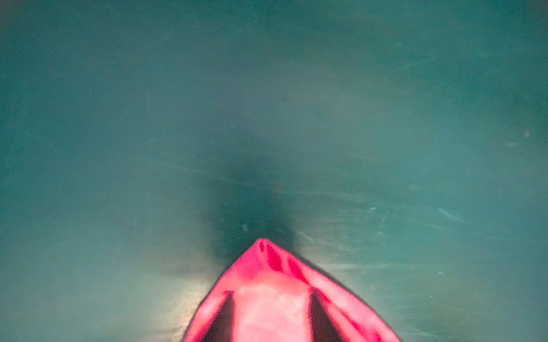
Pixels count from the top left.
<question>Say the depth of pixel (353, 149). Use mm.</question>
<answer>97</answer>
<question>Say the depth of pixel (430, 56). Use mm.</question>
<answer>94</answer>
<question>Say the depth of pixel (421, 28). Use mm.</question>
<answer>92</answer>
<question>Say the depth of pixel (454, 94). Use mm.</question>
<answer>98</answer>
